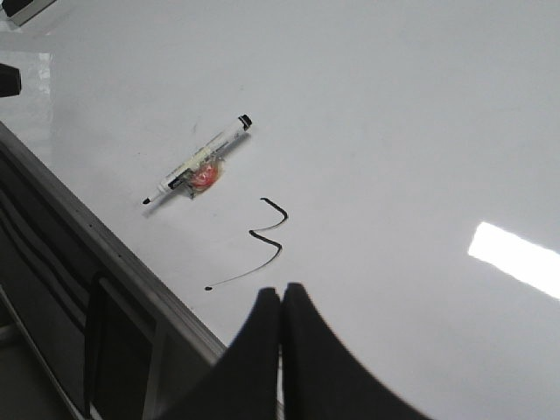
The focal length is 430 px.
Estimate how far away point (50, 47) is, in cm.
70.8
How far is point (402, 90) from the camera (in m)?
0.41
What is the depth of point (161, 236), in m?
0.43
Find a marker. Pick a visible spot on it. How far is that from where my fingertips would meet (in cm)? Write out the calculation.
Where the fingertips would meet: pixel (285, 317), depth ~ 11.7 cm
Marker: pixel (234, 131), depth ~ 44.7 cm
Forward = object depth - fingertip depth = 44.7 - 11.7 = 33.0 cm
Right of the fingertips ~ -5.2 cm
Down from the fingertips ~ -10.4 cm
Straight-line distance = sqrt(forward**2 + right**2 + down**2) = sqrt(33.0**2 + (-5.2)**2 + (-10.4)**2) = 35.0 cm
